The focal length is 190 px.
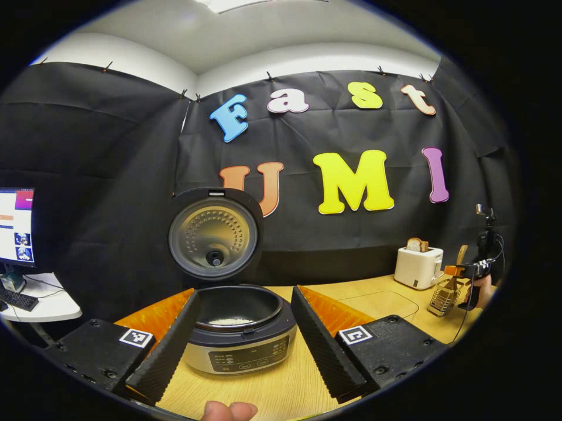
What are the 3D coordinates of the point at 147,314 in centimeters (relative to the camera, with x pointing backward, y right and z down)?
(-7.4, -7.8, 7.5)

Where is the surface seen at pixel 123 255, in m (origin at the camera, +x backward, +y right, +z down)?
(-0.588, -0.698, 0.236)

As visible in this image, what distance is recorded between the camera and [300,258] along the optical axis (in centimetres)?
73.6

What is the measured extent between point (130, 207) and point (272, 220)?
67.1cm

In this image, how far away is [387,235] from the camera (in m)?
0.666

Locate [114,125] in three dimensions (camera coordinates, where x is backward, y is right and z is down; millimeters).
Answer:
(-519, -762, -481)

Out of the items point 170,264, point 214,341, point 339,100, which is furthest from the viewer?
point 339,100

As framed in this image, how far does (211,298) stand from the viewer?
326mm

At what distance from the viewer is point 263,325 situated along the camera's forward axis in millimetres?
217

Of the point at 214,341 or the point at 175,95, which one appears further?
the point at 175,95

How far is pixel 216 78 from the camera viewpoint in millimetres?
1279

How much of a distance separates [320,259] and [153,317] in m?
0.710

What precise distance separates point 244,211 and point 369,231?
0.541m

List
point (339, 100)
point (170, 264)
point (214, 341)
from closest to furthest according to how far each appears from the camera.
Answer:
1. point (214, 341)
2. point (170, 264)
3. point (339, 100)

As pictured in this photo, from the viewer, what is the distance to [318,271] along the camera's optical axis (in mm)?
733

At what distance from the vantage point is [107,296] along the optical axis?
0.465m

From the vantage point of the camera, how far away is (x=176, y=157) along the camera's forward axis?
2.939ft

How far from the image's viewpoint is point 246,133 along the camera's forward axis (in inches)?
34.24

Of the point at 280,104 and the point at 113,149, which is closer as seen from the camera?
the point at 113,149

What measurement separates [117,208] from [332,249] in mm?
964

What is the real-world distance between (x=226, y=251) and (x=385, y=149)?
75.3 cm

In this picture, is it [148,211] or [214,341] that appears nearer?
[214,341]

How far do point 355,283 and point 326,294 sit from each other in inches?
6.10
